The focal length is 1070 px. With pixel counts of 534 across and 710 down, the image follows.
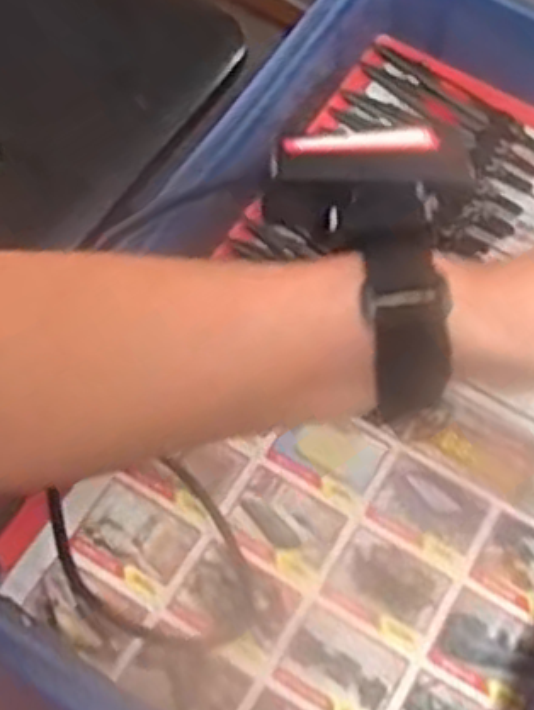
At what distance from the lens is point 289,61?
22.91 inches

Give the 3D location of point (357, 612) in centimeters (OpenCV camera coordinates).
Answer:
(4.5, 12.2, 53.6)

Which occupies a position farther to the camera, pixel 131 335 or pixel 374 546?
pixel 374 546

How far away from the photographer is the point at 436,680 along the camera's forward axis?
0.519 m

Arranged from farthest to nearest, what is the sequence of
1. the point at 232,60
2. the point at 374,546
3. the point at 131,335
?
the point at 232,60 → the point at 374,546 → the point at 131,335

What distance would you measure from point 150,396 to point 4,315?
5.0 cm

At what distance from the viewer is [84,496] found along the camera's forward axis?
0.557m

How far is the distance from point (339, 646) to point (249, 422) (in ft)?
0.697

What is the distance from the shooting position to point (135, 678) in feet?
1.743

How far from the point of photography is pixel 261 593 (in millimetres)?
543

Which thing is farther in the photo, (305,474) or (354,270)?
(305,474)

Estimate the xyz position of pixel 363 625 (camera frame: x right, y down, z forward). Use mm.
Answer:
(47, 128, 533)

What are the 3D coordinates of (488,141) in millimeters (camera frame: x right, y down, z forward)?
(134, -129, 629)

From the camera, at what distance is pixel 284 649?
0.533 m

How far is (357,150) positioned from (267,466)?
24.5cm

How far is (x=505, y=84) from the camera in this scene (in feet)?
2.101

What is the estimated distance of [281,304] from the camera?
0.336 meters

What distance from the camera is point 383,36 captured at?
2.134 feet

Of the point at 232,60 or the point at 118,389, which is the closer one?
the point at 118,389

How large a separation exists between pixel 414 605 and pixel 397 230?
0.827 ft

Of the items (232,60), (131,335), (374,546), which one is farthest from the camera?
(232,60)

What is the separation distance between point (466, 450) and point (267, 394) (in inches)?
9.37

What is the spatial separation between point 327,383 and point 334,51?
0.312 m
